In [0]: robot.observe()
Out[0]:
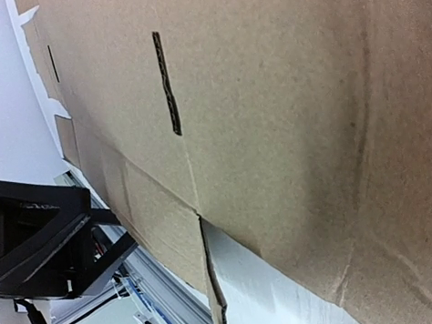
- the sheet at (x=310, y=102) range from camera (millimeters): 49
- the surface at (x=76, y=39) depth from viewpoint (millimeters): 135
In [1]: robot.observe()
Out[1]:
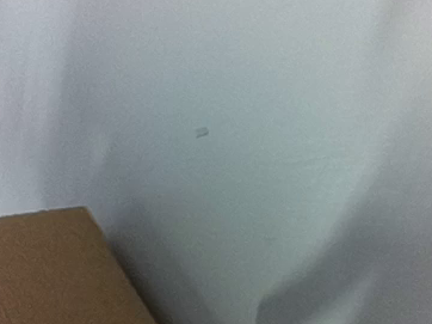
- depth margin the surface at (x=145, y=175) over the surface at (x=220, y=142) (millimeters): 29
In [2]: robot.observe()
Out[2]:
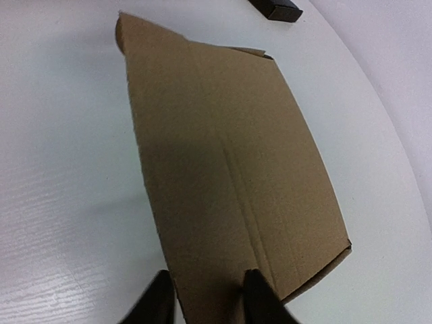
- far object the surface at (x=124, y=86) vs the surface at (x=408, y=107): surface at (x=408, y=107)
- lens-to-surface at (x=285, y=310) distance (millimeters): 61
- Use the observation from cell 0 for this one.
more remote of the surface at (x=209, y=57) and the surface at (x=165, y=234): surface at (x=165, y=234)
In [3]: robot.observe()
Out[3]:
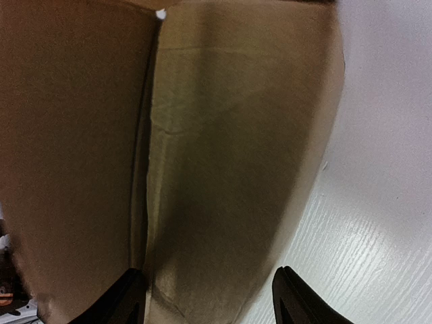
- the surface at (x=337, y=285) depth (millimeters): 130
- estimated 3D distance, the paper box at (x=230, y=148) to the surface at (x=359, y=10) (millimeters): 118
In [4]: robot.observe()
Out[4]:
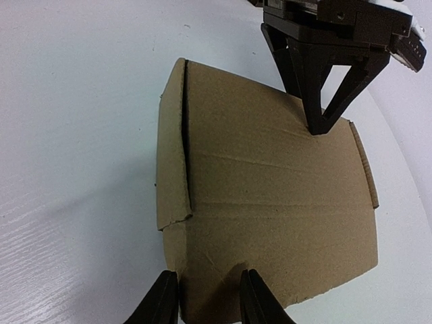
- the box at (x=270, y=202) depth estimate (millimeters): 119
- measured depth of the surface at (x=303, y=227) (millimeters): 124
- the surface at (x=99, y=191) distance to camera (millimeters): 129
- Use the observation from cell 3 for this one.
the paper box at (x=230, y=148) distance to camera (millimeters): 137
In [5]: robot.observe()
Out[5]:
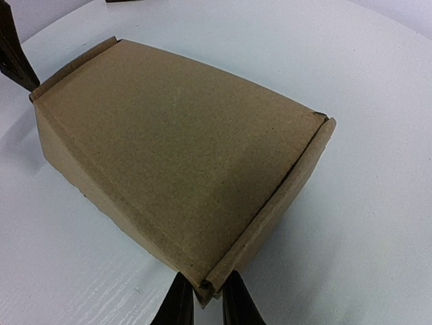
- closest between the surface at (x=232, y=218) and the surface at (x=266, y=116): surface at (x=232, y=218)
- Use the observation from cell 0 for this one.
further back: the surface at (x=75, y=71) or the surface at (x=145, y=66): surface at (x=75, y=71)
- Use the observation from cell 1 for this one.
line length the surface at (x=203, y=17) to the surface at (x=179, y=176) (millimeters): 52
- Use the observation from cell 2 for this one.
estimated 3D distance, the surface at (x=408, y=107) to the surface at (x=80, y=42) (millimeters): 609
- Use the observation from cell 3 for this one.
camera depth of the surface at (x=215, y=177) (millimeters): 142
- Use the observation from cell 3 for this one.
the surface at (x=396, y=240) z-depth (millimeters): 102
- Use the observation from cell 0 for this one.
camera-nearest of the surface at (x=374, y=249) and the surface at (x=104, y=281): surface at (x=374, y=249)
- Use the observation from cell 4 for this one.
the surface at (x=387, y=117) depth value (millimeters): 459
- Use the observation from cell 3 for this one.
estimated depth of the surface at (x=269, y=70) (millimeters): 123
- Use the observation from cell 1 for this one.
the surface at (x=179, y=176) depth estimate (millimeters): 136
